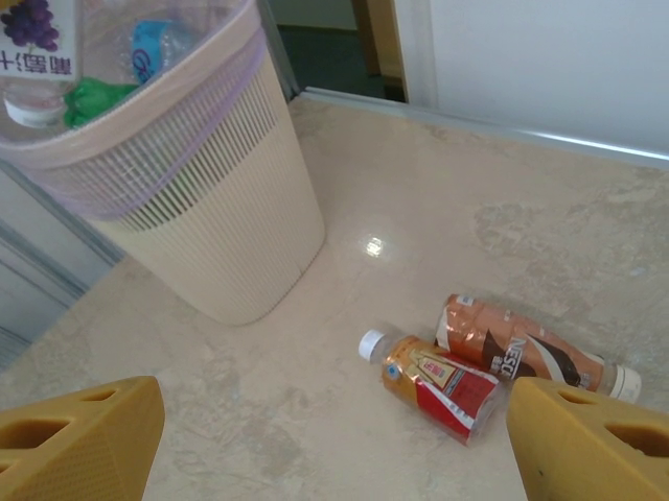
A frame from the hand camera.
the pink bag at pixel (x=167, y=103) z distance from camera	293 mm.
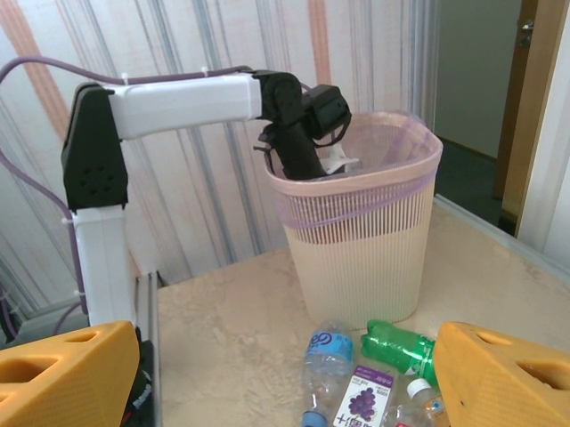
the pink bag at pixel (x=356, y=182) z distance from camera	432 mm.
